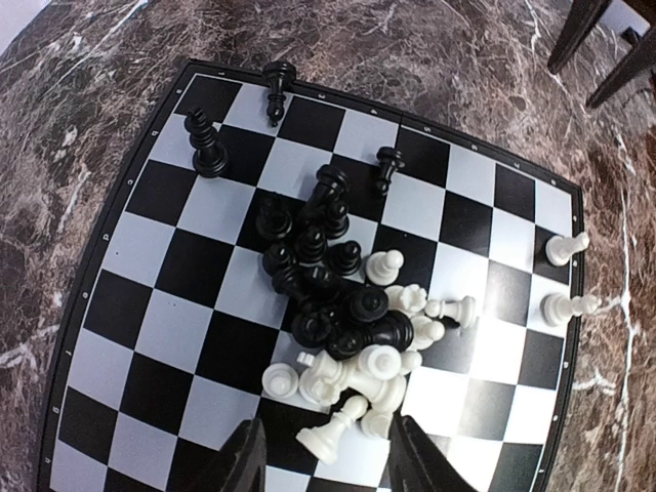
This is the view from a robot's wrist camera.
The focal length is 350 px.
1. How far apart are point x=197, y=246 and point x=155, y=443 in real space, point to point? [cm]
9.7
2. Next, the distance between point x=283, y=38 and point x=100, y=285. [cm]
20.3
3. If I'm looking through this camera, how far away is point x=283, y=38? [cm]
22.5
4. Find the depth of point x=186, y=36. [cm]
21.9
